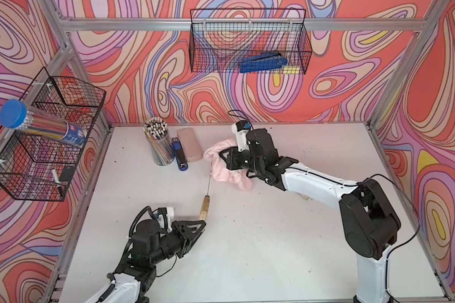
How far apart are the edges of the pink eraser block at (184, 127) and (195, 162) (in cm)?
19.3
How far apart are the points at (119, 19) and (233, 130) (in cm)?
52.8
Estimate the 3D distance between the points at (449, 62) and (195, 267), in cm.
98.8
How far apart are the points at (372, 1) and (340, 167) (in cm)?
57.1
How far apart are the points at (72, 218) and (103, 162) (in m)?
0.232
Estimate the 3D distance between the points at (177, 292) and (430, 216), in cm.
84.7
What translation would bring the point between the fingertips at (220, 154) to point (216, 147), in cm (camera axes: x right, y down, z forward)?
-1.2, -2.5, -2.1
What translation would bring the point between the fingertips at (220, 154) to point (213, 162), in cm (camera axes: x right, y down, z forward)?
-2.2, 2.4, -1.3
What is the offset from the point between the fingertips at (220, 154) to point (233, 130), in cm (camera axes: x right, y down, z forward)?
4.1, -7.4, -6.8
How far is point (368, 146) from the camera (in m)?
1.166
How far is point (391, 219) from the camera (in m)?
0.539
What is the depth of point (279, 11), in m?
0.912
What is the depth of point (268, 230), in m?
0.922
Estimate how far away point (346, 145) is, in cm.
115.8
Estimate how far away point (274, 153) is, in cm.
74.0
